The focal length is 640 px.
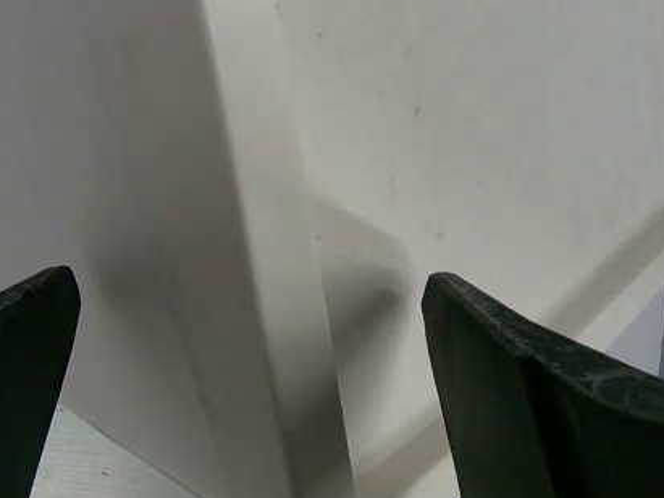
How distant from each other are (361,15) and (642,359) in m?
0.839

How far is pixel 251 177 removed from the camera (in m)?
0.095

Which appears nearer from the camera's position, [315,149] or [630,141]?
[315,149]

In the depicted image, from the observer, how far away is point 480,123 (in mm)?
178

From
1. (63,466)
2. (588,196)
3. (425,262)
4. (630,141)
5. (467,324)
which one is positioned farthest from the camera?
(63,466)

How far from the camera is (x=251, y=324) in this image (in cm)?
10.5

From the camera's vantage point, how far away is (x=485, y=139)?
0.179 metres

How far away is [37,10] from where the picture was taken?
0.392 ft

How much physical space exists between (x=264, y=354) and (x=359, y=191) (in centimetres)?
5.5

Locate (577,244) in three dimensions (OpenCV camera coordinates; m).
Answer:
(0.080, -0.002, 0.216)

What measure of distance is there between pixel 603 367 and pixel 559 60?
0.457 feet

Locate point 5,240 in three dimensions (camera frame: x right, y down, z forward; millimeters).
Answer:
(-103, -3, 191)

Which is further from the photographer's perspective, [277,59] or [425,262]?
[425,262]

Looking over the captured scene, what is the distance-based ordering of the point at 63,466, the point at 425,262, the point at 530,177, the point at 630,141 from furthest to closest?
the point at 63,466
the point at 630,141
the point at 530,177
the point at 425,262

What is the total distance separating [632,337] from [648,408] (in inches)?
33.24

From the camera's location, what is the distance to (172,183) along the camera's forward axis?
106mm

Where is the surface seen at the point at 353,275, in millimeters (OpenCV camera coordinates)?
(5, 6, 147)

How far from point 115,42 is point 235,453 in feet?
0.263

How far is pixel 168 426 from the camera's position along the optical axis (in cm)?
14.4

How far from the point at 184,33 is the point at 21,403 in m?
0.076

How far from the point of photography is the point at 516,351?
9.9cm

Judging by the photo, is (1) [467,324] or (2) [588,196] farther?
(2) [588,196]

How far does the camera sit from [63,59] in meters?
0.118
